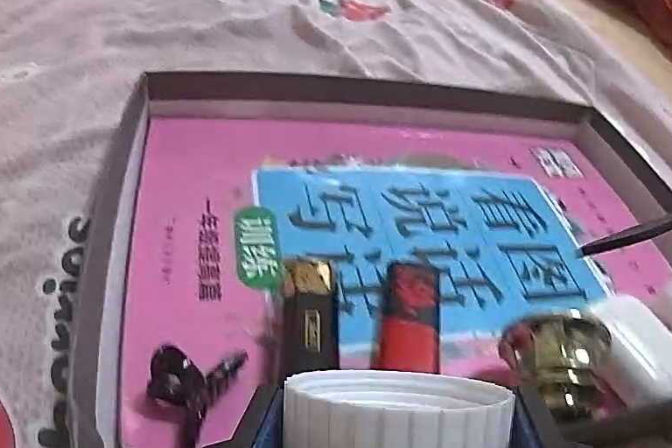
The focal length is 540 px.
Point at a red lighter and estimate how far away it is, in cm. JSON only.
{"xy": [409, 343], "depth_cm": 19.8}
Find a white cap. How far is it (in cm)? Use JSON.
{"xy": [379, 433], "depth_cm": 9.3}
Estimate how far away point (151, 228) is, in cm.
21.9
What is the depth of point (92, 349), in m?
0.152
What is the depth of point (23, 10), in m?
0.334
